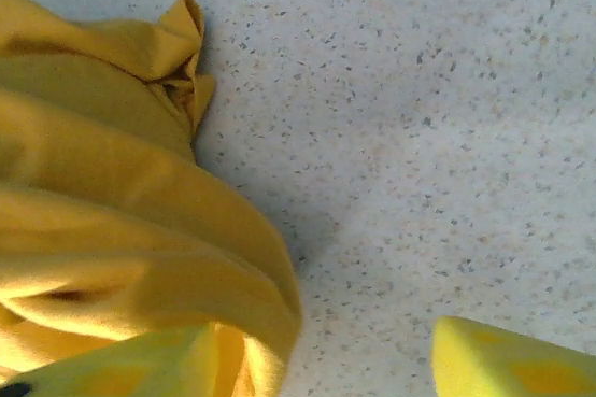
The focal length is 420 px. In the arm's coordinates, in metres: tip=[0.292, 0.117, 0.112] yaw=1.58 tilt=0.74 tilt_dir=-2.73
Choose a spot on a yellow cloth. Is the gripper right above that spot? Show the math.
Yellow cloth: at (107, 241)
Where the gripper would land: (401, 304)
Gap right in the picture: about -0.065 m
Gap up in the picture: about 0.024 m
Picture right, in the arm's axes = (cos(yaw), sin(yaw)) = (cos(1.58), sin(1.58)) = (-0.009, 1.000)
Picture up, in the arm's axes = (-sin(yaw), cos(yaw)) = (-1.000, -0.009)
Move = gap right * picture right + gap up * picture up = -0.065 * (-0.009, 1.000) + 0.024 * (-1.000, -0.009) = (-0.023, -0.065) m
New position = tip + move = (0.292, 0.117) + (-0.023, -0.065) = (0.269, 0.052) m
Length of the move = sqrt((-0.023)^2 + (-0.065)^2) = 0.069 m
Lined up (within 0.02 m)? 0.069 >= 0.02, so no
